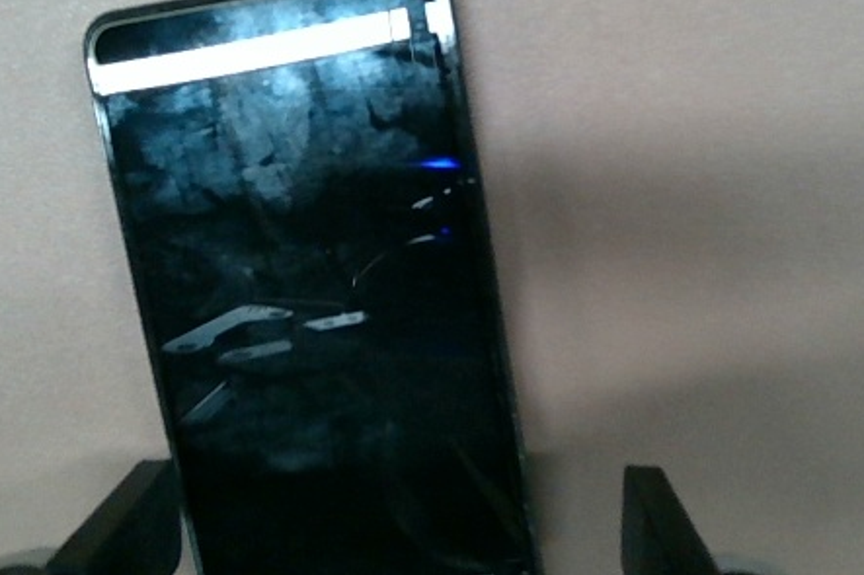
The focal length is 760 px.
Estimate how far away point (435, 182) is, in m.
0.148
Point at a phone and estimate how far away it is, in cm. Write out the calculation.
Pixel: (285, 119)
Opposite edges: (154, 372), (498, 313)
Apparent span = sqrt((498 - 154)^2 + (372 - 313)^2) = 349 px
True span ≈ 7.0 cm
Depth = focal length * true span / apparent span = 760 * 7.0 / 349 = 15.2 cm
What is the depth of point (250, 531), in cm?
15.6
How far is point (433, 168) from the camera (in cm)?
14.8
